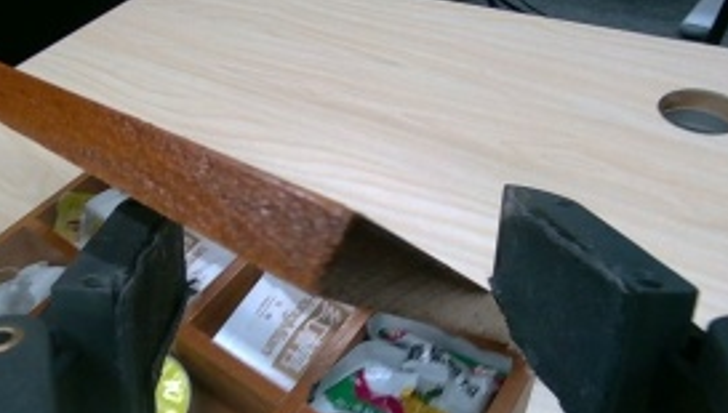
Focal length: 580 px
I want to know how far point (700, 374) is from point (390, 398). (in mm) 166 mm
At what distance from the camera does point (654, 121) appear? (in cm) 39.8 cm
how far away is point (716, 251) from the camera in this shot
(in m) 0.322 m
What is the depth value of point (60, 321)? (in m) 0.065 m
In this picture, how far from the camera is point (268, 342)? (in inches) 9.7 in
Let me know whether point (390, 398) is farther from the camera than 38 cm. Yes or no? no
